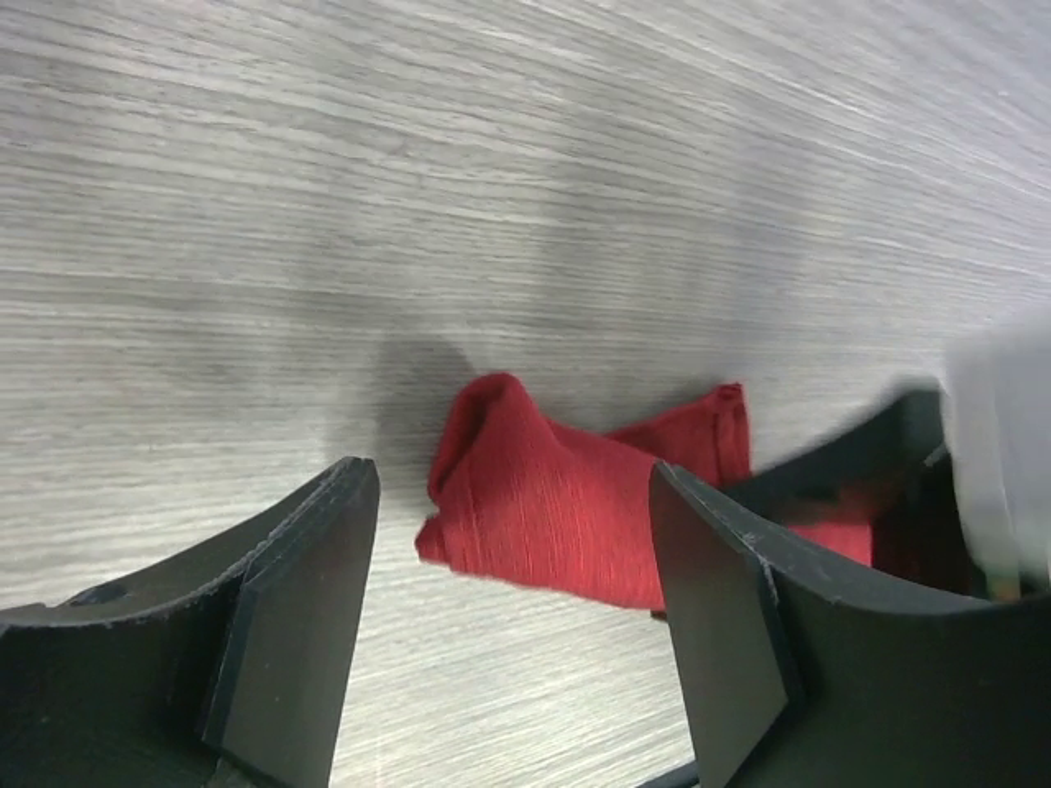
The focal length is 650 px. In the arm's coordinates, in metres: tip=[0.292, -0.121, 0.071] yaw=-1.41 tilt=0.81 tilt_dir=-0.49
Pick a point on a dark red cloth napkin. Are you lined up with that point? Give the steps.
Dark red cloth napkin: pixel (542, 499)
Spot straight below the gripper: (408, 413)
Error right in the picture: about 0.020 m
Error up in the picture: about -0.016 m
Picture right, in the arm's axes = (cos(yaw), sin(yaw)) = (cos(-1.41), sin(-1.41)) = (0.160, -0.987)
Picture up, in the arm's axes = (-sin(yaw), cos(yaw)) = (0.987, 0.160)
Move = error right * picture right + error up * picture up = 0.020 * (0.160, -0.987) + (-0.016) * (0.987, 0.160) = (-0.013, -0.022) m
New position = tip + move = (0.292, -0.121) + (-0.013, -0.022) = (0.279, -0.143) m
Length of the move = sqrt((-0.013)^2 + (-0.022)^2) = 0.026 m
Lined up (within 0.02 m)? 0.026 >= 0.02, so no
